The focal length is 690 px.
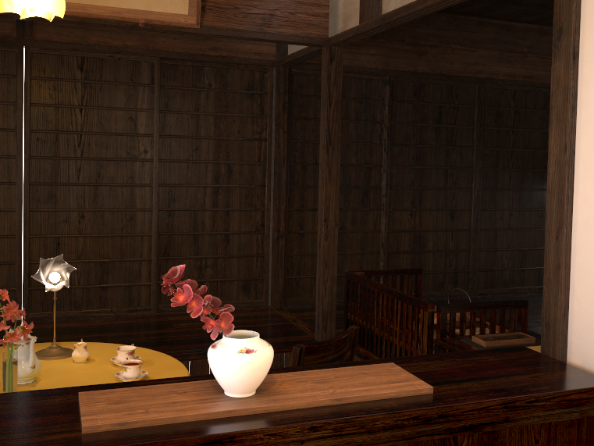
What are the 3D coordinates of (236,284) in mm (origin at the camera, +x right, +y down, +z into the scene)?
(-494, 507, 5777)

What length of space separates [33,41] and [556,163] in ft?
13.1

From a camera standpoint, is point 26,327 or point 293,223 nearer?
point 26,327

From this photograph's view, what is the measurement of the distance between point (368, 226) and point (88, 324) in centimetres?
246

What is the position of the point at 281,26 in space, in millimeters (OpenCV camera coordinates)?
(-101, -1271, 4446)

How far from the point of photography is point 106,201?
17.5 ft

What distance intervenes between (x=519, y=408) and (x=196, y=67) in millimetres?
4137

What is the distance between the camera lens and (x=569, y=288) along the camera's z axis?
2457mm

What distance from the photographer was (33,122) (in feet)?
16.8

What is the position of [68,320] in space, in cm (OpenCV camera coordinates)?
(-169, 72, 527)

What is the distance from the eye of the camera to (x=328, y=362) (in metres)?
2.79

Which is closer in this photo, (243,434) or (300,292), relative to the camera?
(243,434)

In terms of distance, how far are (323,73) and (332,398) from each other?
3.05 meters

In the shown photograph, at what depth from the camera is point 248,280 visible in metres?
5.81

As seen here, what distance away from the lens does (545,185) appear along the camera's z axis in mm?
6669

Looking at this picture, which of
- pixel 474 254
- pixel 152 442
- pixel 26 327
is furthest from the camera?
pixel 474 254

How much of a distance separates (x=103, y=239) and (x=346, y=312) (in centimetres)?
201

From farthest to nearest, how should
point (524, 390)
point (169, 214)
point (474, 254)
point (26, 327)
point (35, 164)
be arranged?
point (474, 254), point (169, 214), point (35, 164), point (26, 327), point (524, 390)

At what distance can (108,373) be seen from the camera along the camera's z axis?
10.4 feet

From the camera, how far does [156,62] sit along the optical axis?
210 inches

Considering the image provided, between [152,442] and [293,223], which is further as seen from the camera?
[293,223]

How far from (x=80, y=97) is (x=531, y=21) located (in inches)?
162

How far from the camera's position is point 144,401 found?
1944 mm
